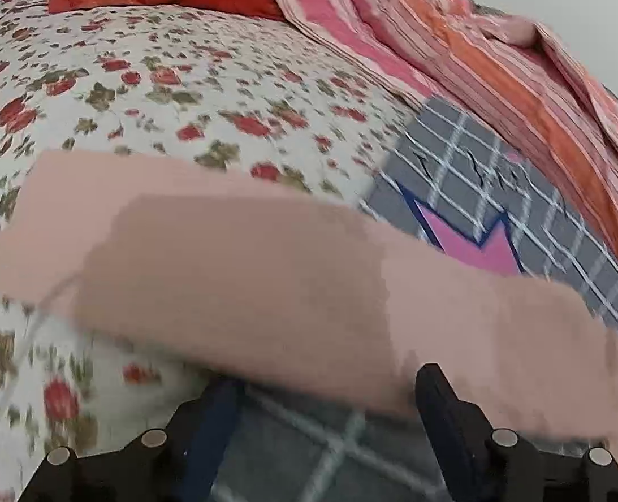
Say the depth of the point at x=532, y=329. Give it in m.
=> 0.164 m.
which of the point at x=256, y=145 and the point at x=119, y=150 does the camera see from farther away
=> The point at x=256, y=145.
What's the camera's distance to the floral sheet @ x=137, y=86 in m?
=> 0.181 m.
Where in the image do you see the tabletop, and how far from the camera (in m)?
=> I can't see the tabletop here.
